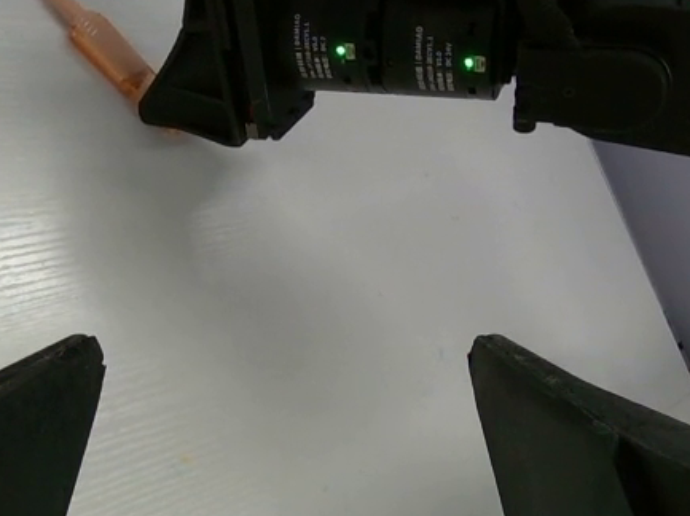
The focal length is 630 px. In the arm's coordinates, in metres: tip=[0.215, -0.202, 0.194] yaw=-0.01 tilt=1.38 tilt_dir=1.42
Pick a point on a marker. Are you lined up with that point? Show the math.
Marker: pixel (93, 34)
Going straight down, the gripper lands at: (71, 457)
Error right in the image ≈ -0.029 m, after correcting for the viewing angle (in raw pixels, the point is right of the landing spot)
Error up in the image ≈ 0.230 m
Image right, in the arm's axes = (cos(yaw), sin(yaw)) = (cos(-0.01), sin(-0.01)) = (1.000, -0.010)
Image up, in the arm's axes = (-sin(yaw), cos(yaw)) = (0.010, 1.000)
Move = error right × image right + error up × image up = -0.029 × (1.000, -0.010) + 0.230 × (0.010, 1.000) = (-0.027, 0.230) m
Target = tip + move = (0.215, -0.202) + (-0.027, 0.230) = (0.188, 0.028) m
Distance to move = √((-0.027)² + 0.230²) = 0.232 m
Lined up (within 0.02 m)? 0.232 ≥ 0.02, so no
